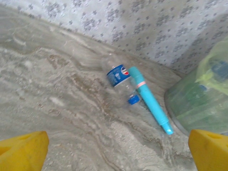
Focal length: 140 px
**How far is the teal tube at column 149, row 101 in front of your fingers, counting only the direction they point?**
Counting only the direction the gripper points, the teal tube at column 149, row 101 is ahead of the jaw tips by 29.7 cm.

**Would a move to the left bring the gripper in line with the teal tube at column 149, row 101?**
nope

